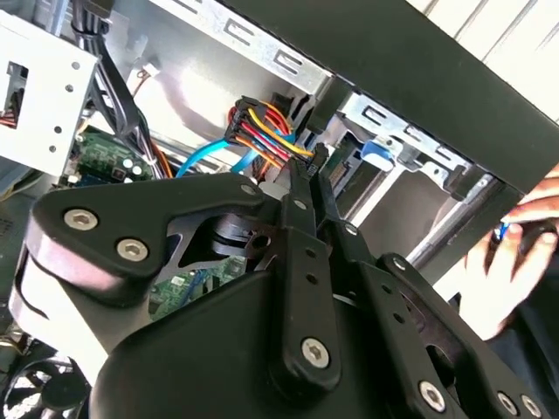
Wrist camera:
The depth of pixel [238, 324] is 3 inches.
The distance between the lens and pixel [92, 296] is 3 inches.
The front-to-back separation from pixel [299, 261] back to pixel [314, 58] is 2 inches.
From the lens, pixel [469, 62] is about 6 inches away.
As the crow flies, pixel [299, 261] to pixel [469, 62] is 5 inches.
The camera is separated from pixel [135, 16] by 11 inches.
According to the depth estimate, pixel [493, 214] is 8 inches from the camera.
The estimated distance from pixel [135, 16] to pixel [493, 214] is 11 inches.
